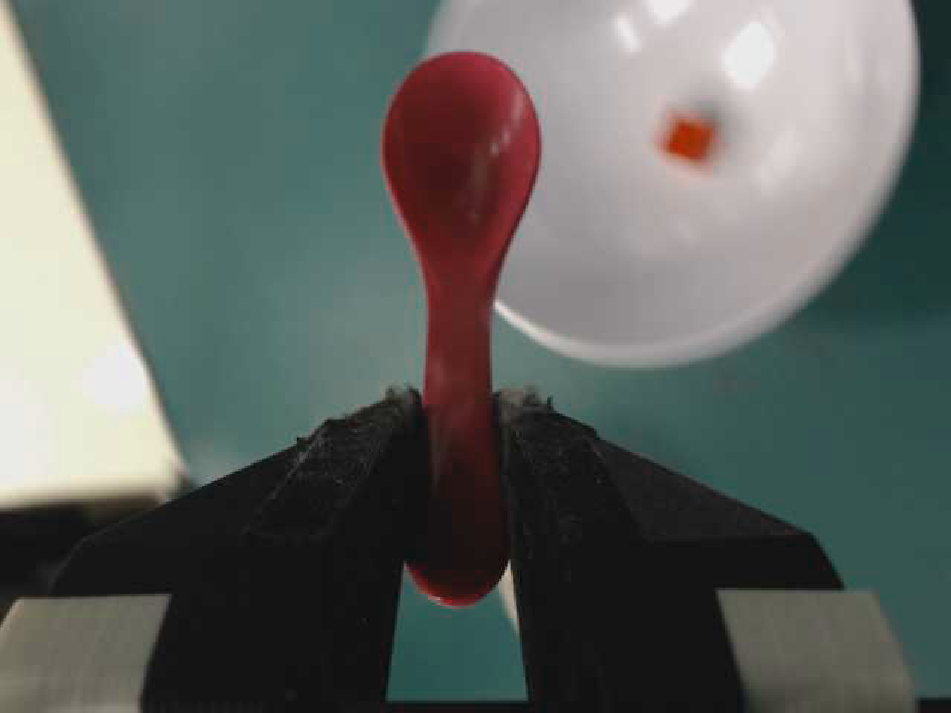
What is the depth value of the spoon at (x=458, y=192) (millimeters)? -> 168 millimeters.
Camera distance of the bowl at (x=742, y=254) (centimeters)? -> 29 centimeters.
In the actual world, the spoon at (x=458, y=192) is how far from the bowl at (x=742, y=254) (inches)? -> 6 inches.
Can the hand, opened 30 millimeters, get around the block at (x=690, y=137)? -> Yes.
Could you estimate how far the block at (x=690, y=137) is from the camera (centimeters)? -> 30 centimeters.
